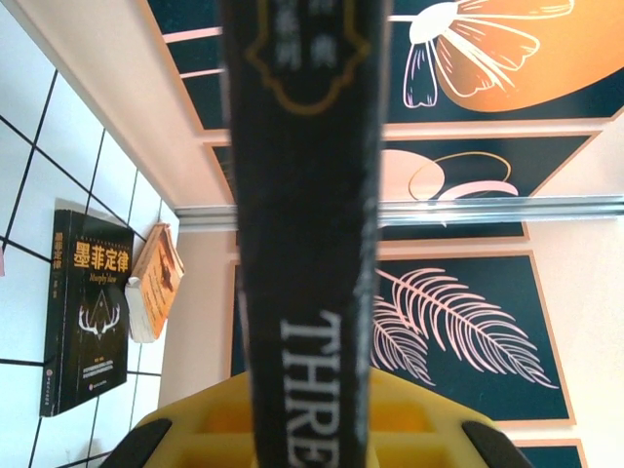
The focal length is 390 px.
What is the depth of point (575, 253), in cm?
79.2
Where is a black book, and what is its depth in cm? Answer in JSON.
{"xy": [85, 360], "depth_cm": 42.7}
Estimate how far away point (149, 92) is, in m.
0.497
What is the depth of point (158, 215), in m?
0.675
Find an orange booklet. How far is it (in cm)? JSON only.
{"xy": [152, 285], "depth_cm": 57.4}
